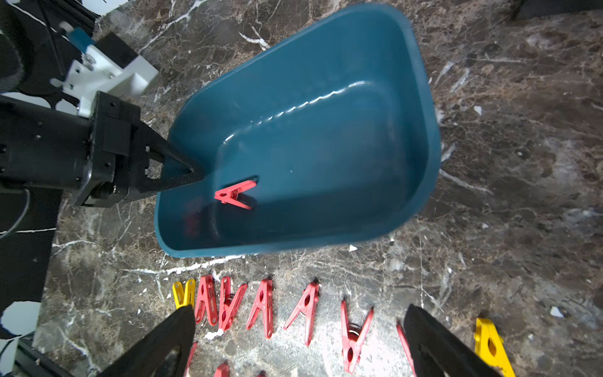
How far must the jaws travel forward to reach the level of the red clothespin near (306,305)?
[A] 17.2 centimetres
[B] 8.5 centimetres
B
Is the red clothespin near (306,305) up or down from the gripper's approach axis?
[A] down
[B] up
A
